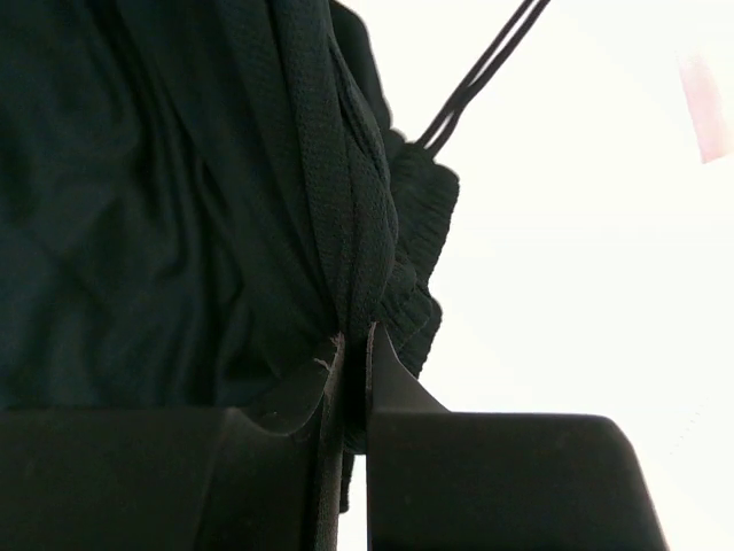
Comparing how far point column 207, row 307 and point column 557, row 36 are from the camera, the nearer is point column 207, row 307.
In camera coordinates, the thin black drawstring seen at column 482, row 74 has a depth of 29.0 cm.
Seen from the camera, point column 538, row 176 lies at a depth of 32.6 cm.
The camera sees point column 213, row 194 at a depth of 18.7 cm.
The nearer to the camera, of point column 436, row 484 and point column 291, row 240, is point column 436, row 484.
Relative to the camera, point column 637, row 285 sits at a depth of 40.2 cm.
